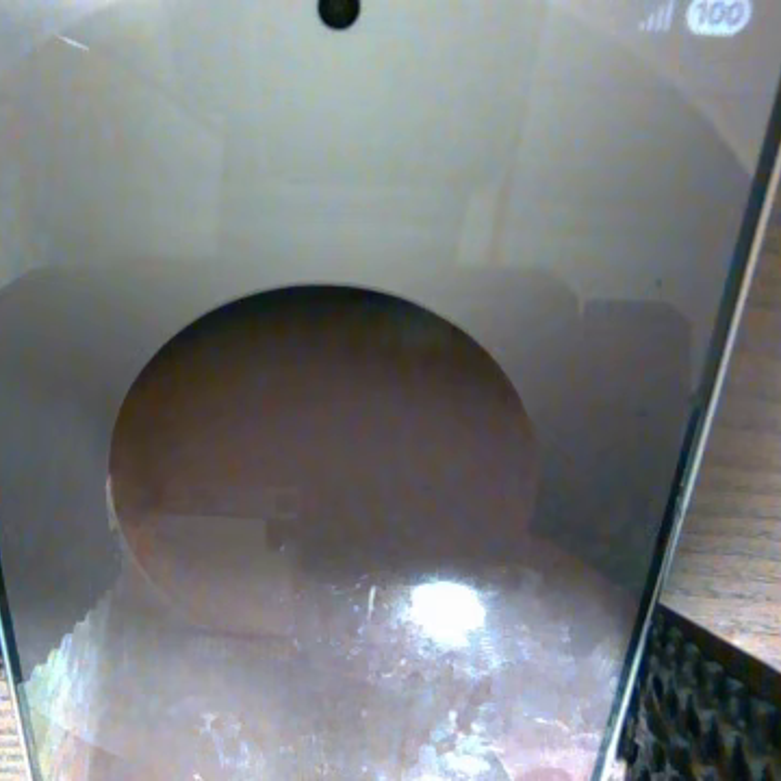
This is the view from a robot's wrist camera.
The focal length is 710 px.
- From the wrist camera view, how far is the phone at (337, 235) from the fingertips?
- 5.6 centimetres
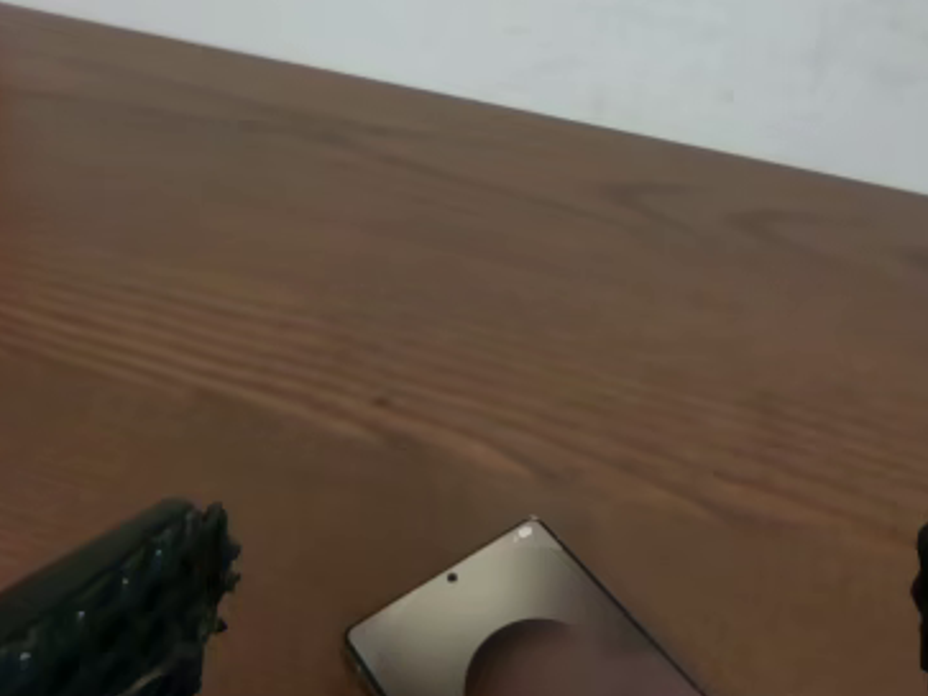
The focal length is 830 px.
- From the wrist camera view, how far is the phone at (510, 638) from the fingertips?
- 17.7 centimetres
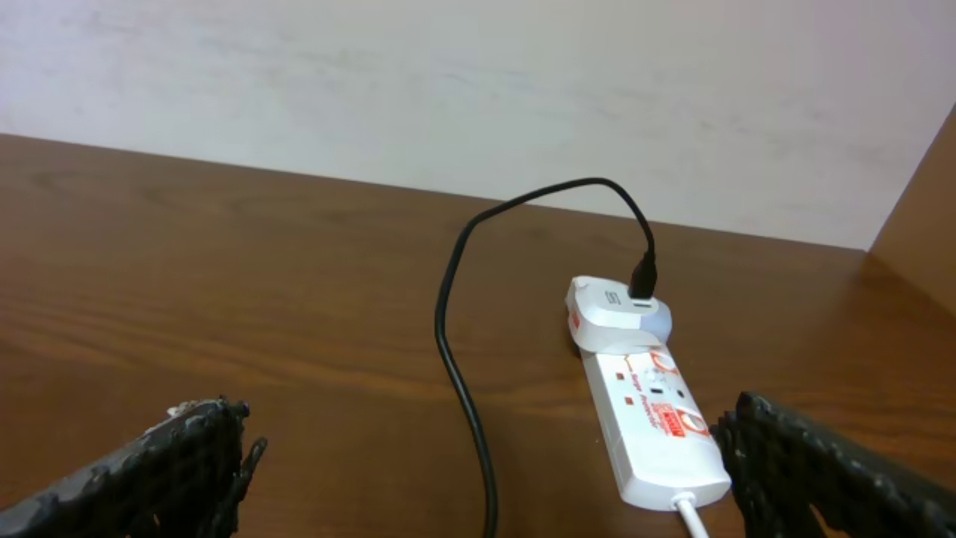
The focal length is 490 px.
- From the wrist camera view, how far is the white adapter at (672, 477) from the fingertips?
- 21.8 centimetres
